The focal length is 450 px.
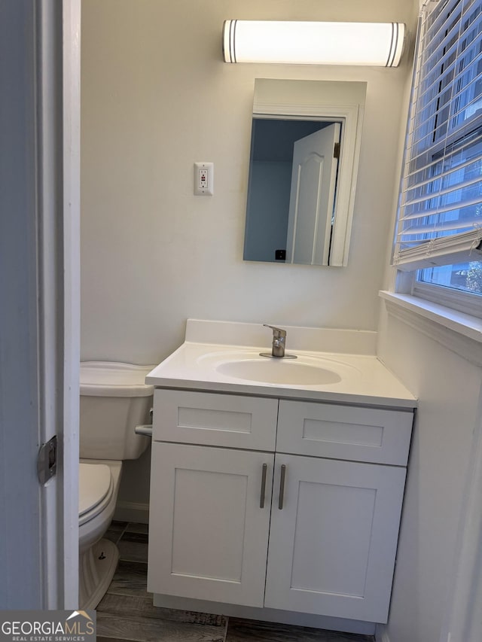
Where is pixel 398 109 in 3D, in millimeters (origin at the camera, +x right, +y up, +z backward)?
(564, 756, -1601)

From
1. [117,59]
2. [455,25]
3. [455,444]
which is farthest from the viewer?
[117,59]

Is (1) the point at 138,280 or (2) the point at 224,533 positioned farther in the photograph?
(1) the point at 138,280

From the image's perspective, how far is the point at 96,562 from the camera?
5.16ft

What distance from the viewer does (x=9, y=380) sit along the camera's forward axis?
20.5 inches

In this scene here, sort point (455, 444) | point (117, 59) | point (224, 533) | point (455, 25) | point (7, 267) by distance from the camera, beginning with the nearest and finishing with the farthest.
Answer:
point (7, 267)
point (455, 444)
point (455, 25)
point (224, 533)
point (117, 59)

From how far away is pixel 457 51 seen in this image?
3.73 ft

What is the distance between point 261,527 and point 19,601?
0.84 m

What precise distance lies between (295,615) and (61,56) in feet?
5.15

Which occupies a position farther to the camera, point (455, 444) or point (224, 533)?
point (224, 533)

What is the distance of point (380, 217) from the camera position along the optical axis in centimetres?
166

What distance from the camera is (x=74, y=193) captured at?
559mm

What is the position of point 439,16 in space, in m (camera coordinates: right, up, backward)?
(0.55, 0.85, -1.25)

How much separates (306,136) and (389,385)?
931mm

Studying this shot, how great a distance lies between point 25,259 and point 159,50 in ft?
4.80

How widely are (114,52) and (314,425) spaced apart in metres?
1.50

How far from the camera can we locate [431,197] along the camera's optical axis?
46.9 inches

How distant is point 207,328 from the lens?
5.72ft

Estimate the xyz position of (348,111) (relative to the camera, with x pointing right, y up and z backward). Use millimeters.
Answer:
(384, 752, -1604)

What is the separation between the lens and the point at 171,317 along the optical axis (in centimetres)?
178

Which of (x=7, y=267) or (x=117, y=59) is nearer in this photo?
(x=7, y=267)

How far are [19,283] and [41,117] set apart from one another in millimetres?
183

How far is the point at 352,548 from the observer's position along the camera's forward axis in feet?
4.19
